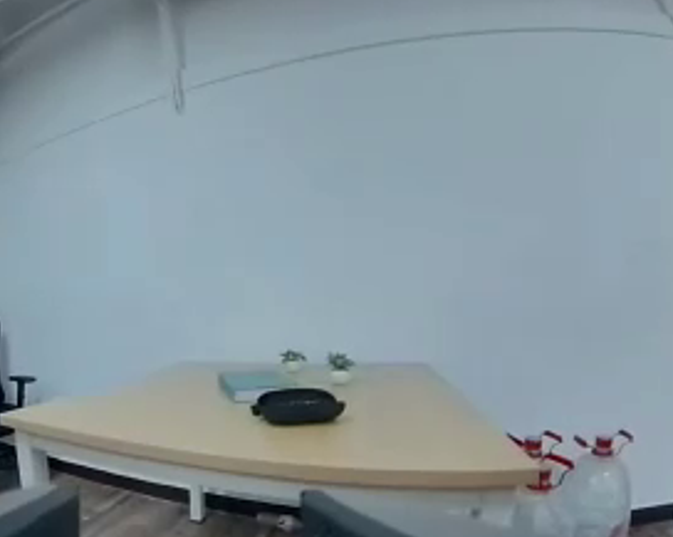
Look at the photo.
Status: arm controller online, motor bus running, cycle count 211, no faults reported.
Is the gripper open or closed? It looks open, with a wide gap between the two dark shapes at the bottom edge that appear to be its fingers.
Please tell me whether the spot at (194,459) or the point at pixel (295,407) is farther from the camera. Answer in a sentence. I'd go with the point at pixel (295,407).
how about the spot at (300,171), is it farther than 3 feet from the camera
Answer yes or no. Yes.
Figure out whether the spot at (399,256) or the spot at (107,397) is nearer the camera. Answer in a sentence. The spot at (107,397) is the nearer one.
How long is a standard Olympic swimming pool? A standard Olympic swimming pool is 50 meters long.
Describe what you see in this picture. A light wooden table against a pale wall holds a black dish with handles, a flat teal and white object that looks like a book or box, and two small potted plants, with large clear bottles with red caps standing to the right.
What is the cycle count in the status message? 211 cycles
